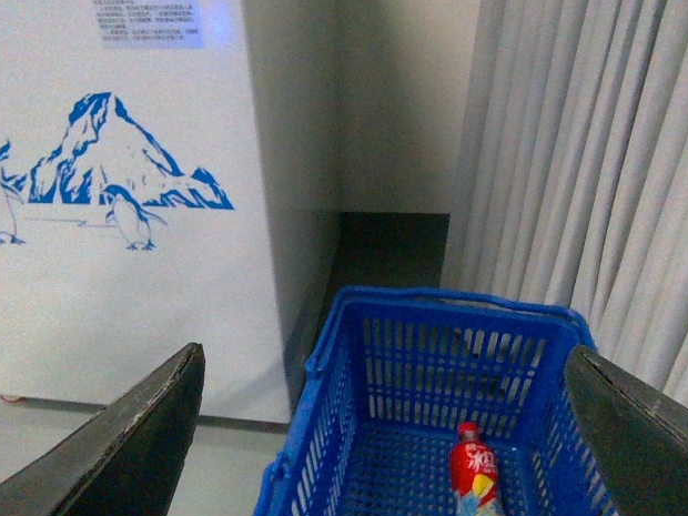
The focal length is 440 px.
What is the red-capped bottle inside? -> the blue crate
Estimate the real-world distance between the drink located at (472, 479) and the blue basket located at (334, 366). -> 9.3 in
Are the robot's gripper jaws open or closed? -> The gripper jaws are open, with a wide gap between them.
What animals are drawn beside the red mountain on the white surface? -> The mountain is drawn in blue, not red, and the animals beside it are penguins.
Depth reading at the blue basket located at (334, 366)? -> 21.8 in
